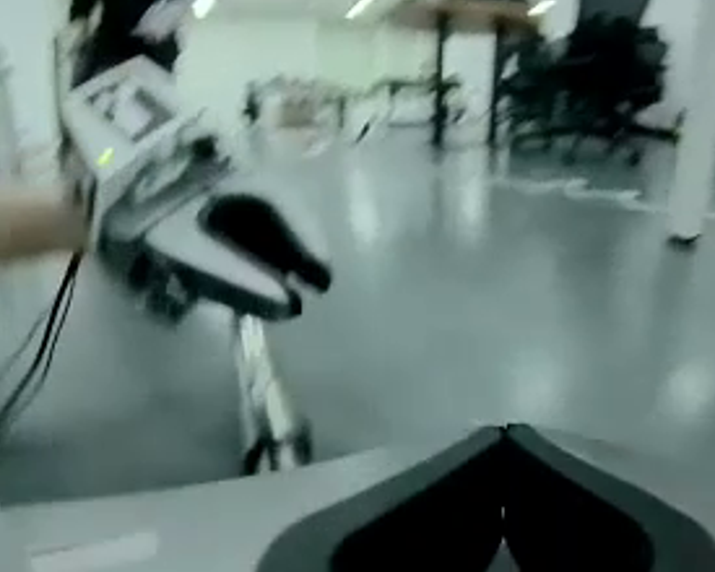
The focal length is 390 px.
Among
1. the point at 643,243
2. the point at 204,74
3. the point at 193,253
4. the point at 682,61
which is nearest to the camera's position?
the point at 193,253

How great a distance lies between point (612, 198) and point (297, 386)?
2.997ft

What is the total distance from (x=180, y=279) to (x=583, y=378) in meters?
0.331

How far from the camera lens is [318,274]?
11.84 inches

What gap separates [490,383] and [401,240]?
428mm

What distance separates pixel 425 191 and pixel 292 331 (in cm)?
72.4

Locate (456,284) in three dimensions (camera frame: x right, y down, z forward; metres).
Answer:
(0.134, -0.001, 0.539)

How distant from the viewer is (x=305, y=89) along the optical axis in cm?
395.9

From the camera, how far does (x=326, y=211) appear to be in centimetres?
97.5

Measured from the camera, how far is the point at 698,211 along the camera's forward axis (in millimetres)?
520

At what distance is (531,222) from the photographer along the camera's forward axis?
75.0 cm

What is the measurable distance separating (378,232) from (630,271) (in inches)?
18.91

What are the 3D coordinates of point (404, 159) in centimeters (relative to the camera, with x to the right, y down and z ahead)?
(18.4, -54.6, 166.9)

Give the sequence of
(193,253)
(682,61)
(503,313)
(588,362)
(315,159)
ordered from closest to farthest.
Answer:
(193,253)
(588,362)
(503,313)
(315,159)
(682,61)

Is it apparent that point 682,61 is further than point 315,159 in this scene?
Yes

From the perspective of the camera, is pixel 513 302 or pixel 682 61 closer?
pixel 513 302

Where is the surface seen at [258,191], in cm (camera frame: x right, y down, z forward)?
(-7.5, -6.9, 30.3)

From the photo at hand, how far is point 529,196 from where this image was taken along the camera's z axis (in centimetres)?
95.3

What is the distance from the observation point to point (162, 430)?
1.179ft

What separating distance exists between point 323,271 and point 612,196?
931 mm

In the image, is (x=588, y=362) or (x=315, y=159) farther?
(x=315, y=159)

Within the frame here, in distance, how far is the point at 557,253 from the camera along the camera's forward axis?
586 millimetres

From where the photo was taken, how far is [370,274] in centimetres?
61.1
